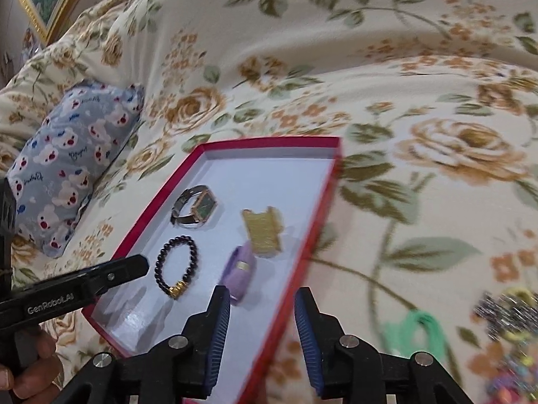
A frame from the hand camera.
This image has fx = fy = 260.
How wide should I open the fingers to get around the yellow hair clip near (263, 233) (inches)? I'd put it at 1.3 inches.
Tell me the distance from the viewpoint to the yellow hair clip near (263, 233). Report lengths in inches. Estimated at 8.9 inches.
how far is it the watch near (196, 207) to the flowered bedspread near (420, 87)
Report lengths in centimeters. Around 36.6 centimeters, point to point.
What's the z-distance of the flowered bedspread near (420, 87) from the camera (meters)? Roughly 0.288 meters from the viewpoint.
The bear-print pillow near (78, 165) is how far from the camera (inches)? About 21.3 inches.
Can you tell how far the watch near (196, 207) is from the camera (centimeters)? I'd estimate 28.0 centimeters.
